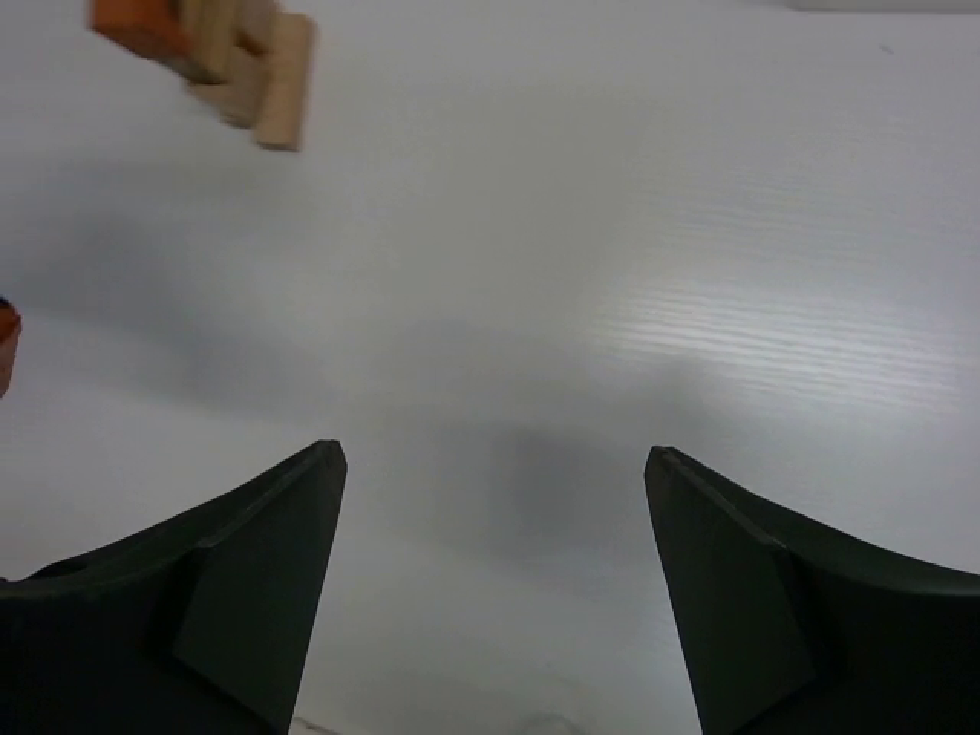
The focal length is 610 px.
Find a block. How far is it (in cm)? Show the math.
Pixel: (294, 31)
Edge pixels: (270, 79), (308, 84)
Apparent size = sqrt((308 - 270)**2 + (84 - 79)**2) = 38 px
Real size ~ 2.1 cm
Distance = focal length * real size / apparent size = 610 * 2.1 / 38 = 33.7 cm
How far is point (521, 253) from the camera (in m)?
0.32
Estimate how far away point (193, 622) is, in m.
0.08
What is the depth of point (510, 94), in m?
0.32
